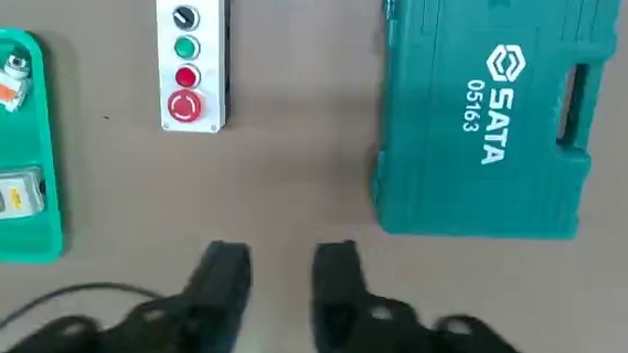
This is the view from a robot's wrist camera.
Q: If the green button at (185, 45) were knocked straight sideways toward the farther of the photo's left and right edges, which edge would it head for, right or left?
A: right
Q: Dragging the green button at (185, 45) to the right in the image: toward the centre or away from the centre?
A: toward the centre
